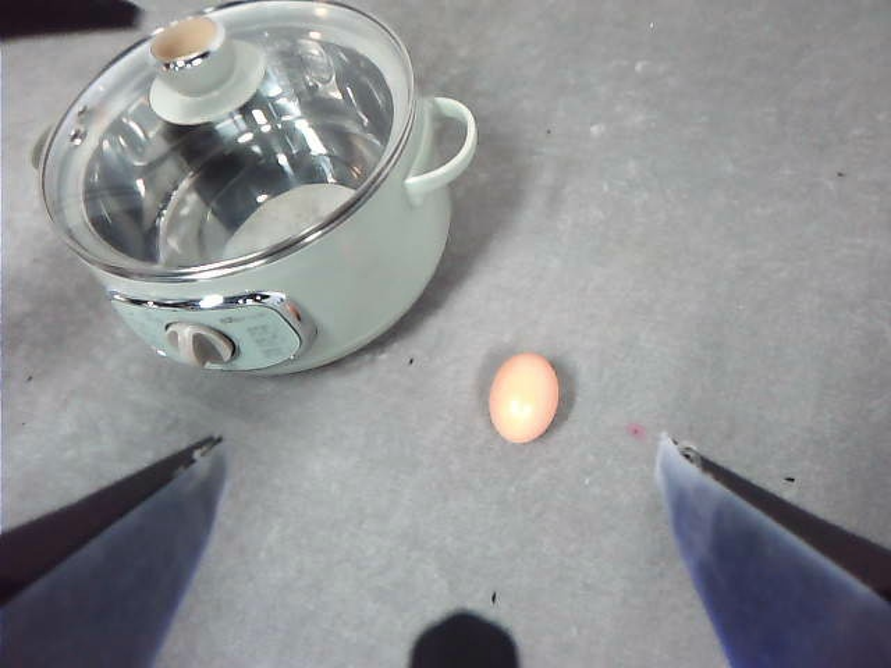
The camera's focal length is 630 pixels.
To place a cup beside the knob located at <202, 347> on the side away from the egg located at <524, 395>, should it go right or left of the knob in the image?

Left

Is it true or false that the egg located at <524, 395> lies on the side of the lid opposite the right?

False

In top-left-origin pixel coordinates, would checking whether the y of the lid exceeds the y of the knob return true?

No

